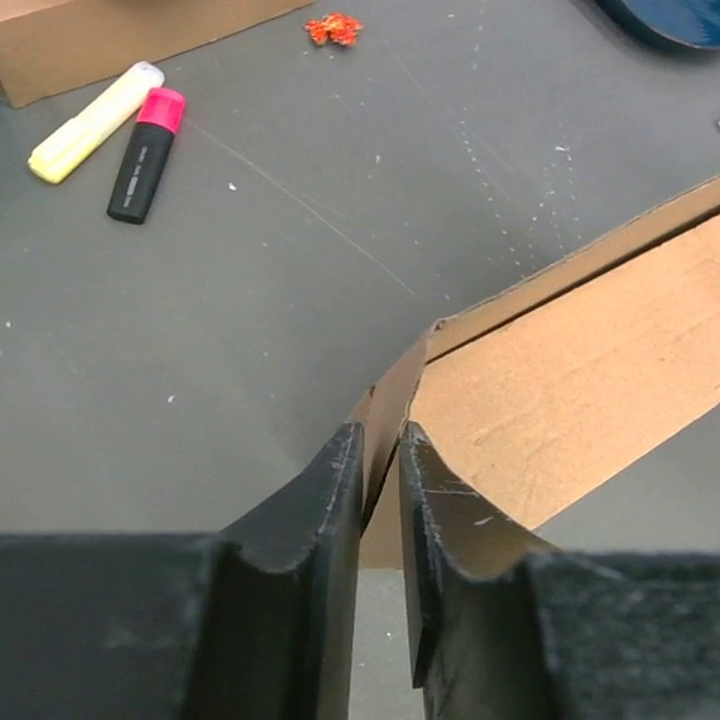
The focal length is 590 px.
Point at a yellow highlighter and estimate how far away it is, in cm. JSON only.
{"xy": [56, 158], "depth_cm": 37.7}
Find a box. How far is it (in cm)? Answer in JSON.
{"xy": [542, 389], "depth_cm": 19.0}
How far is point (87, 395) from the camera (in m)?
0.340
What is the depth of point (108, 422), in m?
0.337
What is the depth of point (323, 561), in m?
0.067
